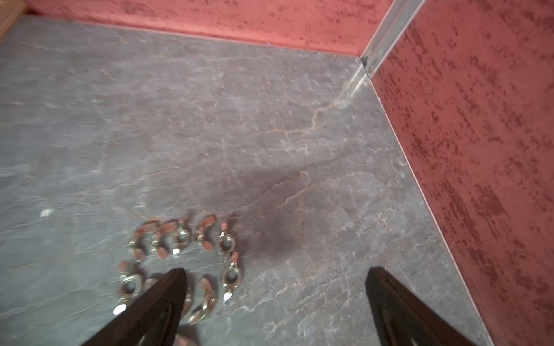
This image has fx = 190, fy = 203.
| required lateral move for the wing nuts at [182, 236] | left |
